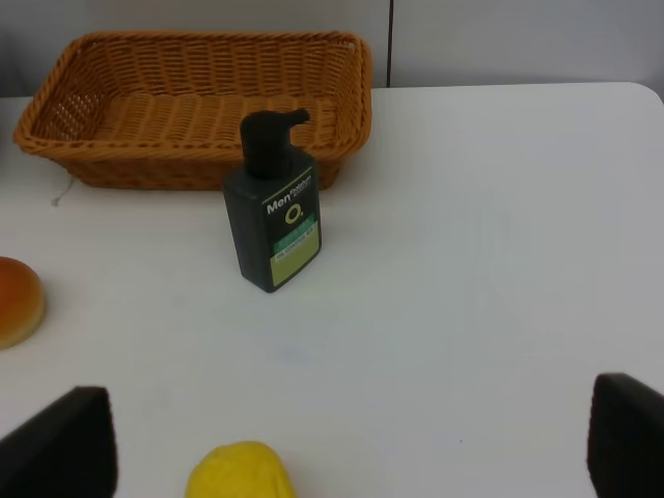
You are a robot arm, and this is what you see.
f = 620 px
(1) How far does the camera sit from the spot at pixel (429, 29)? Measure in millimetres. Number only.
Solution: 645
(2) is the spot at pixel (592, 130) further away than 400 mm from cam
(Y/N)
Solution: Y
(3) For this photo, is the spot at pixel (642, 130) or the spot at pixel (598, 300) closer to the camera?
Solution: spot at pixel (598, 300)
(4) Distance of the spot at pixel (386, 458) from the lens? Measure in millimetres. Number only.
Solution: 403
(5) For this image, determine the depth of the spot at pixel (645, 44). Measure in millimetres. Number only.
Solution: 639
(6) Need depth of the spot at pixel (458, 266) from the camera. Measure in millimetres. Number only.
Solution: 504
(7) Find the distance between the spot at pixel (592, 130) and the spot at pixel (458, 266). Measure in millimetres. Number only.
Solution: 219
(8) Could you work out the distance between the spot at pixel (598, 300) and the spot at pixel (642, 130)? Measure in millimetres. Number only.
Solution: 218
